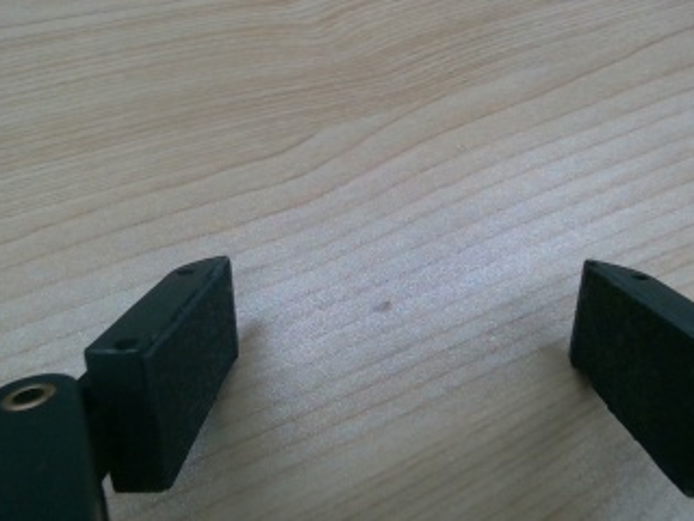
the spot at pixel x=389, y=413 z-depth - 0.140 m
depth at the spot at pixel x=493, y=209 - 0.169 m
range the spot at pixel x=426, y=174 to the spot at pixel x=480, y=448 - 0.094 m
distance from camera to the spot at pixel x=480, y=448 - 0.139 m
